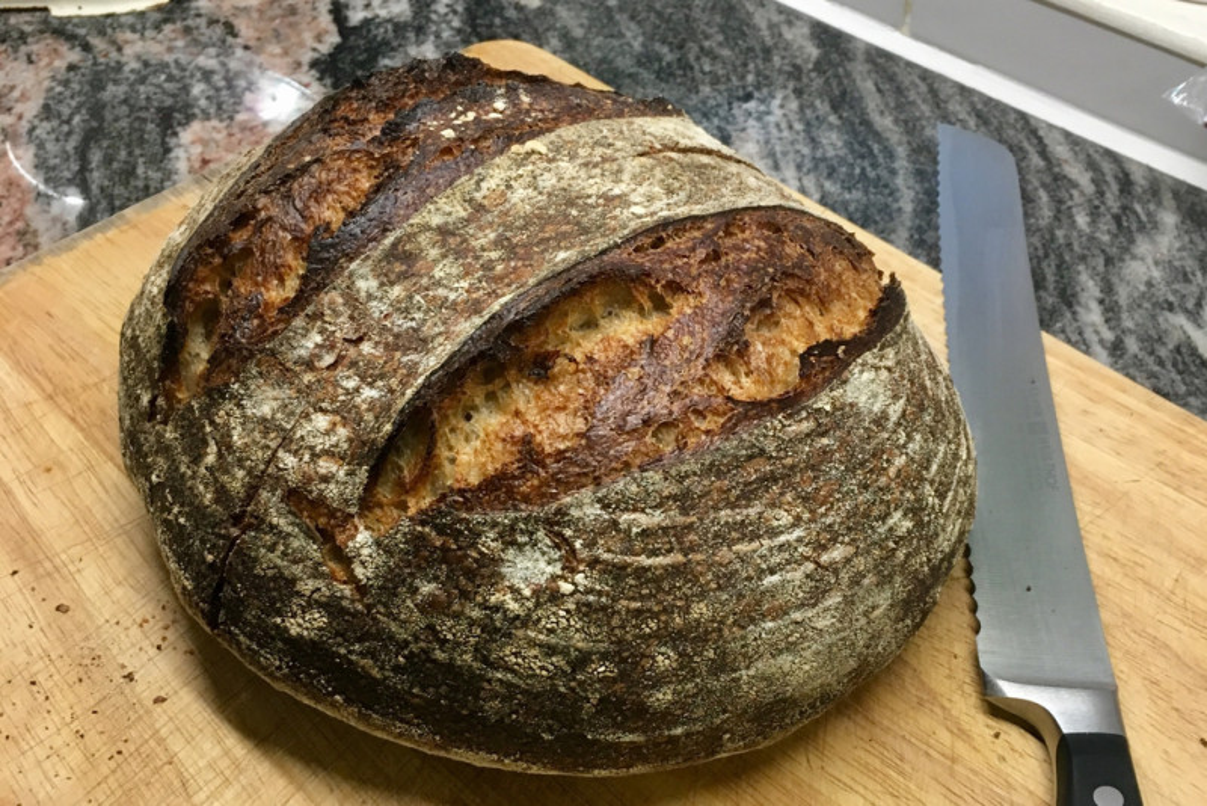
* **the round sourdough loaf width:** 23.0 cm
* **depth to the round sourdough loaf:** 37.0 cm
